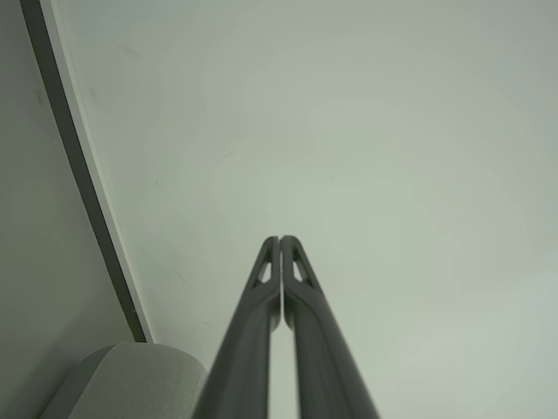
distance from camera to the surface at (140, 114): 60.0 cm.
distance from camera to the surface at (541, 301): 78.7 cm.
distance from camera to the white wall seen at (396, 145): 61.6 cm.
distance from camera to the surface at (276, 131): 61.1 cm.
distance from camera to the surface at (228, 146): 62.8 cm.
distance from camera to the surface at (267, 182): 66.2 cm.
